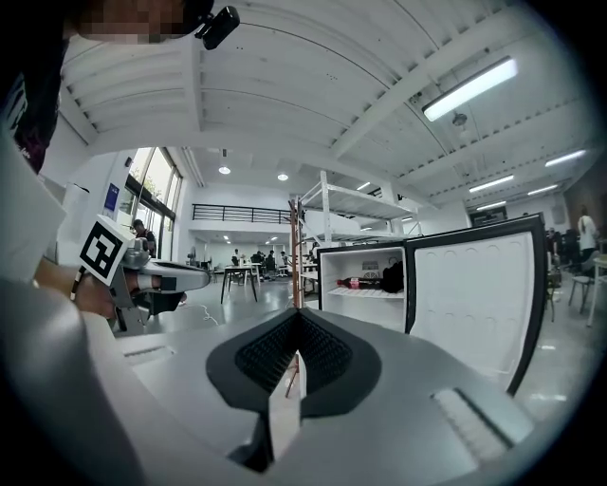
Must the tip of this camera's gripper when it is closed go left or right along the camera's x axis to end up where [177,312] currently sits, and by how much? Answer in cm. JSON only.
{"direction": "left", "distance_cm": 211.7}

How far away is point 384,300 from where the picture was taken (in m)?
0.656

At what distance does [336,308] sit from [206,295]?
3.522 meters

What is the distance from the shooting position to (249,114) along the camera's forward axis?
138.6 centimetres

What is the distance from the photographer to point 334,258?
77.8 centimetres

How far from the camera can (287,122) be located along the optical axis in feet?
5.219

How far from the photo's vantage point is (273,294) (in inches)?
130.82

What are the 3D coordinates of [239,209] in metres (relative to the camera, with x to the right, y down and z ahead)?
(-2.857, -1.339, 6.139)

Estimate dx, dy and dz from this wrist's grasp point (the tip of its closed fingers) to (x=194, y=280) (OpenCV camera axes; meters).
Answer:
(-0.154, 0.010, 0.074)

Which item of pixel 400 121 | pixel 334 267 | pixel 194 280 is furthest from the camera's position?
pixel 400 121

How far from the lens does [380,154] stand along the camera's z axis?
7.067ft

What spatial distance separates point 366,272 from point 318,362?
2.486ft

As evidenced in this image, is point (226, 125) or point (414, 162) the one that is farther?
point (414, 162)

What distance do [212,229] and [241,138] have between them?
538.8 cm

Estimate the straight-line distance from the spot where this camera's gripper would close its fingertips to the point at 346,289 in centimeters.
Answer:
70.2

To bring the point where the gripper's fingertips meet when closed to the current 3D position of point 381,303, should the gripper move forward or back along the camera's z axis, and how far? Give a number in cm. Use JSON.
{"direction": "forward", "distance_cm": 55.8}

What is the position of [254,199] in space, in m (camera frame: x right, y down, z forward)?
(-2.205, -1.802, 6.323)

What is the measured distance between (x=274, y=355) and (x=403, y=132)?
2.697 metres

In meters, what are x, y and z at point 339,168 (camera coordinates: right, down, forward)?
(0.629, -1.201, 2.264)

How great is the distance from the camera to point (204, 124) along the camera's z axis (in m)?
1.337

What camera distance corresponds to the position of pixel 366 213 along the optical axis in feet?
7.149

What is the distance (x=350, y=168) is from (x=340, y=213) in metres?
0.856

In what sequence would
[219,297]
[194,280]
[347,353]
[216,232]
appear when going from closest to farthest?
1. [347,353]
2. [194,280]
3. [219,297]
4. [216,232]

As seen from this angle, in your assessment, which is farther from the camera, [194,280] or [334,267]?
[334,267]

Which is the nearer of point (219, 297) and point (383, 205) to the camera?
point (383, 205)

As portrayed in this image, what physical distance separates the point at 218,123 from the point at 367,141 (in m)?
2.180

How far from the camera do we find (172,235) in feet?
15.117
